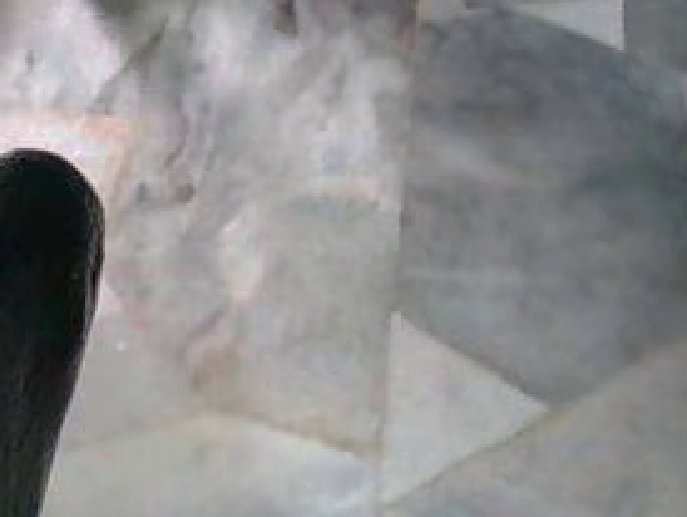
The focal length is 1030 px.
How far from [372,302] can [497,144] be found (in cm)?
23.0

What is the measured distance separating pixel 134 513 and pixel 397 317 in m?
0.278

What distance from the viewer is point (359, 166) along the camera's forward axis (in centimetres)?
103.3

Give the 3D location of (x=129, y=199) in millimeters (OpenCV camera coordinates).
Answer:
(-214, -60, 1025)

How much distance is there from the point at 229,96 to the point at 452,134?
0.247 metres

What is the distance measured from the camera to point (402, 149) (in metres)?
1.045

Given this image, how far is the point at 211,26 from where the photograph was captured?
3.861 ft

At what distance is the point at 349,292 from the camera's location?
94.6 cm

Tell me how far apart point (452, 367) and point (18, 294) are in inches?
32.80

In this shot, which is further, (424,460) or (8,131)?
(8,131)

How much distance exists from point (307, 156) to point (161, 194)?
15.1cm

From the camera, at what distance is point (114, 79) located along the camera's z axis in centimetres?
113.3

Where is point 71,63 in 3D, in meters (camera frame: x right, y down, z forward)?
(-0.310, -0.222, 1.152)

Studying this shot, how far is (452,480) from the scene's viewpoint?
842mm

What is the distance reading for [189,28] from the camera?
1176 mm

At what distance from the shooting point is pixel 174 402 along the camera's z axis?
89.1 centimetres

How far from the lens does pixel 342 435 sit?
86.8 cm

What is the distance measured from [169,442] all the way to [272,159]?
0.316 metres

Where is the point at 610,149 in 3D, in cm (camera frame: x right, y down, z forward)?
(27.2, -11.2, 103.1)
